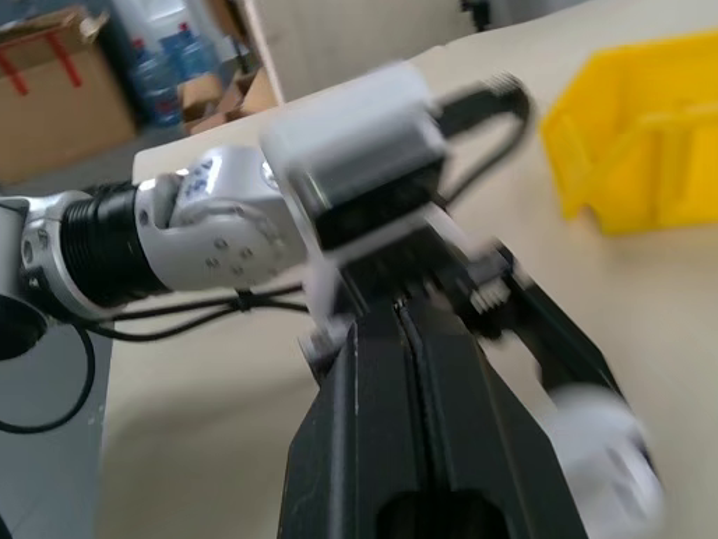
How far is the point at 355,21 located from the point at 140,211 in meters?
0.852

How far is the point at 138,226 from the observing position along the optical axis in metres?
0.266

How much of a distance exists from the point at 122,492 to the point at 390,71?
0.252m

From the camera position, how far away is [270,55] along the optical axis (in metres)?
1.003

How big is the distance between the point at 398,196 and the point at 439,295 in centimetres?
3.6

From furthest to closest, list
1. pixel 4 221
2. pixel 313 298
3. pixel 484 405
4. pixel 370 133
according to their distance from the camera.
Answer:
pixel 4 221 → pixel 313 298 → pixel 370 133 → pixel 484 405

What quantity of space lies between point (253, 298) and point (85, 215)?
0.106 metres

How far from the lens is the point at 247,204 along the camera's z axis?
25.5cm

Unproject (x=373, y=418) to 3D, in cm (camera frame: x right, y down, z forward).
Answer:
(0.2, 1.7, 6.2)

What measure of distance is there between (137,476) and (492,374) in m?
0.283

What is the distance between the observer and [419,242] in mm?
200

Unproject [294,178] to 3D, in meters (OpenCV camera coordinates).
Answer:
(-0.020, -0.029, 0.175)

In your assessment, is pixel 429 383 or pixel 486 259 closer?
pixel 429 383

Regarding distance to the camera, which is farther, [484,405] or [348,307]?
[348,307]

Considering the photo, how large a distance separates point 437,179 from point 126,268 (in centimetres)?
16.8

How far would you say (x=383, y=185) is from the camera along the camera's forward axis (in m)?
0.177

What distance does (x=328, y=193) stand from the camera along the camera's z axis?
173 millimetres

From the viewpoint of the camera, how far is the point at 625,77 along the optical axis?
0.410m

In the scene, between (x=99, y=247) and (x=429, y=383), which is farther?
(x=99, y=247)

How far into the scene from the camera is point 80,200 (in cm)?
28.4

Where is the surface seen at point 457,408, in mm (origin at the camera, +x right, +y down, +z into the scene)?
(12, 16, 64)

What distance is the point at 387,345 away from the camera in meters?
0.074

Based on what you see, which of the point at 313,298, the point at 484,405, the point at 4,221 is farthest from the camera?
the point at 4,221
